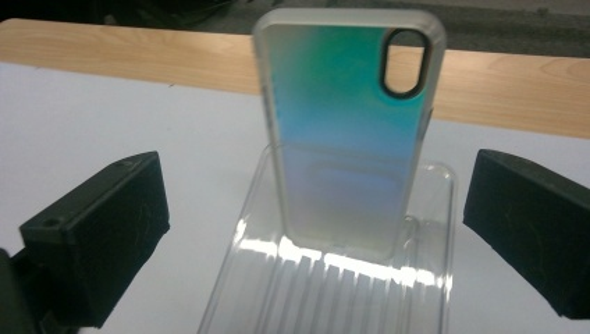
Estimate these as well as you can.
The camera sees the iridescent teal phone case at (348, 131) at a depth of 5.9 inches.
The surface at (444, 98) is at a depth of 10.8 inches.
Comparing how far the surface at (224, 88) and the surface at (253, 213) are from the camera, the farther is the surface at (224, 88).
